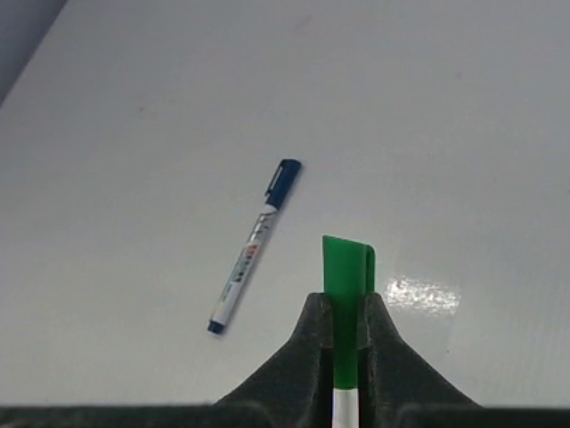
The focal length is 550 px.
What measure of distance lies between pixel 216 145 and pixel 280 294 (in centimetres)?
16.4

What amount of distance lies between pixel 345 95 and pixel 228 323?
20.0 centimetres

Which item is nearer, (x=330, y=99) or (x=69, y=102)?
(x=330, y=99)

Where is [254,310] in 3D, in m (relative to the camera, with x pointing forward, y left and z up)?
(0.384, 0.021, -0.067)

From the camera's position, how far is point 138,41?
625 mm

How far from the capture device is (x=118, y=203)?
1.663 feet

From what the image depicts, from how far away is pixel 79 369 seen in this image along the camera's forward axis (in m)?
0.432

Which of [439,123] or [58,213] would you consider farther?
[58,213]

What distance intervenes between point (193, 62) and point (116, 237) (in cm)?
19.0

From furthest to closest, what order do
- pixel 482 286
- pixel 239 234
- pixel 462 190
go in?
pixel 239 234 → pixel 462 190 → pixel 482 286

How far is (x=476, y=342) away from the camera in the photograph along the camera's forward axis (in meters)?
0.301

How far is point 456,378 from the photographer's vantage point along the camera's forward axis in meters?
0.297

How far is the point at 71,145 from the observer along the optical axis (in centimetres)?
58.5

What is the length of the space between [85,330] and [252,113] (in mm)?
222

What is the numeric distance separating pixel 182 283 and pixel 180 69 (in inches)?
9.40

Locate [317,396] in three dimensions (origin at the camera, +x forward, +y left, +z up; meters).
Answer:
(0.080, -0.005, -0.027)

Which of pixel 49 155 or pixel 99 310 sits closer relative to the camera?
pixel 99 310

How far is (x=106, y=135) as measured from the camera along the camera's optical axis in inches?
22.29

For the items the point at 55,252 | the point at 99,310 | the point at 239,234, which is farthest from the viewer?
the point at 55,252

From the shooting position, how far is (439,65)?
0.415 metres

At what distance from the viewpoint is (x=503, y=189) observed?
1.116 ft

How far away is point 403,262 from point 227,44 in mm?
308

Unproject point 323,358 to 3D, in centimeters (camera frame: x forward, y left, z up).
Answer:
(9.7, -0.7, -2.6)
